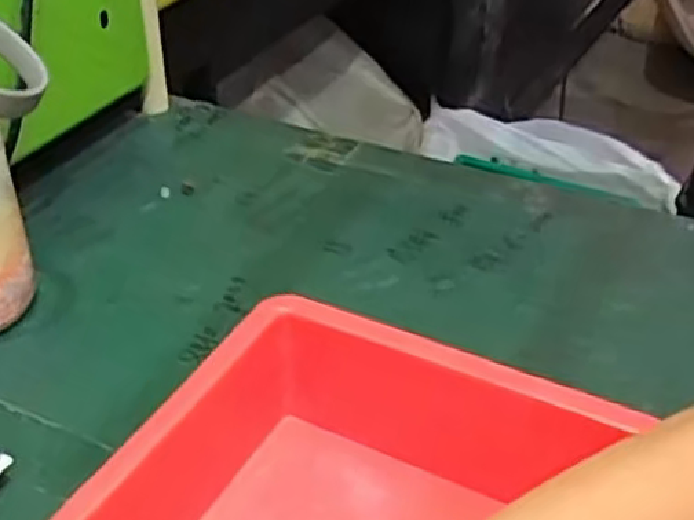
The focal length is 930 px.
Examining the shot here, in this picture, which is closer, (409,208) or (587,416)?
(587,416)

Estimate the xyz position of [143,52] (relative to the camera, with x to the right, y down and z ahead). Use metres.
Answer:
(-0.184, -0.187, 0.830)

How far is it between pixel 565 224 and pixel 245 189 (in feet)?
0.86

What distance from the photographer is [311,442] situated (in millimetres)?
553

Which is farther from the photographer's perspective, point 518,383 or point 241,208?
point 241,208

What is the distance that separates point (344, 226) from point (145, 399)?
0.752 ft

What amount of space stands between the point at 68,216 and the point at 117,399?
0.774 ft

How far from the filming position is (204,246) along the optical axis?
0.72 meters

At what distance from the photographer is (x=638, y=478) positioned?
34.7 cm

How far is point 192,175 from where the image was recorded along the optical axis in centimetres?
80.0

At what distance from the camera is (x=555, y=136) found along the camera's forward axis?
1.56m

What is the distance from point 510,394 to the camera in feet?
1.57

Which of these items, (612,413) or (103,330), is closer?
(612,413)

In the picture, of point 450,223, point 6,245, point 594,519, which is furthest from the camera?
point 450,223

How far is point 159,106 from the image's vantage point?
0.89m

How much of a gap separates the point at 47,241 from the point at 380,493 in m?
0.37

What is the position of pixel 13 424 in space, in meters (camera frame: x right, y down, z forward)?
(-0.209, 0.103, 0.567)

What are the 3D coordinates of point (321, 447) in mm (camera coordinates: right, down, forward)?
(-15, 111, 550)

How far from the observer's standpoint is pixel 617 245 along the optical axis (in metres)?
0.71

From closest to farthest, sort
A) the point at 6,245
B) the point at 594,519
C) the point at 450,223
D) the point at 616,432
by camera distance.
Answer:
the point at 594,519
the point at 616,432
the point at 6,245
the point at 450,223

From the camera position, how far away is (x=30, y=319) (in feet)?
2.13

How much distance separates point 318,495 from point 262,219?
11.40 inches

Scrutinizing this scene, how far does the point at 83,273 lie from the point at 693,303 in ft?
1.44
